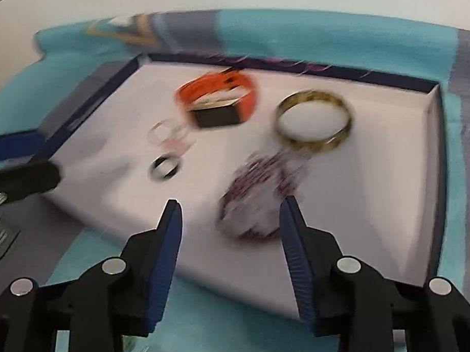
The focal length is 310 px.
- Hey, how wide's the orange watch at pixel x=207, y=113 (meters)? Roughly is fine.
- approx. 0.06 meters
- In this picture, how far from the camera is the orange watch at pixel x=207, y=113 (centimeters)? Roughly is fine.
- approx. 25 centimeters
